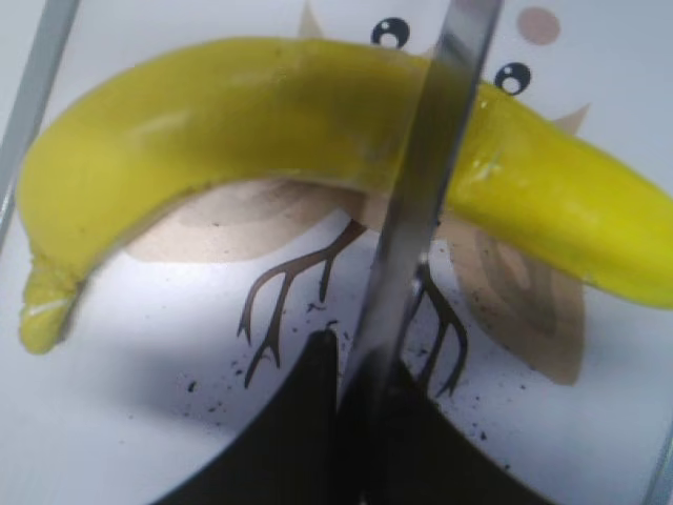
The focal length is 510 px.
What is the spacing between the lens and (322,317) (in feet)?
0.50

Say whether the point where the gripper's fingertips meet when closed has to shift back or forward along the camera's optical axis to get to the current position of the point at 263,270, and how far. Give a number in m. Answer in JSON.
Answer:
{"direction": "forward", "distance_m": 0.028}

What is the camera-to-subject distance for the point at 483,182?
0.12m

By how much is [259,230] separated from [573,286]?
97 millimetres

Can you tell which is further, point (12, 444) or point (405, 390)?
point (12, 444)

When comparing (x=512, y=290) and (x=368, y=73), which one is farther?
(x=512, y=290)

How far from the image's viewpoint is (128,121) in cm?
11.2

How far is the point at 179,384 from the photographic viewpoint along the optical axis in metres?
0.15

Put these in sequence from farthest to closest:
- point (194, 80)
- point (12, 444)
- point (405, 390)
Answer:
1. point (12, 444)
2. point (194, 80)
3. point (405, 390)

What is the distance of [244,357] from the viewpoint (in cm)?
15.0

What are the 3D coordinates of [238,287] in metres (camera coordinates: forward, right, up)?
(0.148, -0.029, -0.014)

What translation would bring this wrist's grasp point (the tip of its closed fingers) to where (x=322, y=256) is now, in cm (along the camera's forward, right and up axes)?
(3.0, -0.7, 2.7)

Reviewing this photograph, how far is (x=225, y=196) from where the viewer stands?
0.14 meters

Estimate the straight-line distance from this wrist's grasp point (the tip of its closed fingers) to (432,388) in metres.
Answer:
0.05

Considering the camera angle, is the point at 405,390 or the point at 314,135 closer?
the point at 405,390

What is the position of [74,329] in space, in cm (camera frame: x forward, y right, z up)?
(14.5, -7.4, -2.6)

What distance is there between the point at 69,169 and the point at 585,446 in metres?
0.17

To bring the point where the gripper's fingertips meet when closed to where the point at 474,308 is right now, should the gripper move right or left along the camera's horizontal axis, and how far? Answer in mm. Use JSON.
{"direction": "right", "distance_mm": 39}

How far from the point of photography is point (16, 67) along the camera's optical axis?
0.14 metres

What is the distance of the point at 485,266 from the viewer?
0.510ft

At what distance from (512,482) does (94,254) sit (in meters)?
0.10

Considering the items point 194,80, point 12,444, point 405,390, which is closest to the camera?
point 405,390

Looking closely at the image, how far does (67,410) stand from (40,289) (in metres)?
0.04

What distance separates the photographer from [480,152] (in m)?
0.12

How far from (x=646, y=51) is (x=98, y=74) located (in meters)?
0.16

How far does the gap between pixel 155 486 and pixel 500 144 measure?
0.441ft

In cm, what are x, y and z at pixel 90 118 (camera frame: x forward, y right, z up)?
(11.2, -5.4, 2.6)
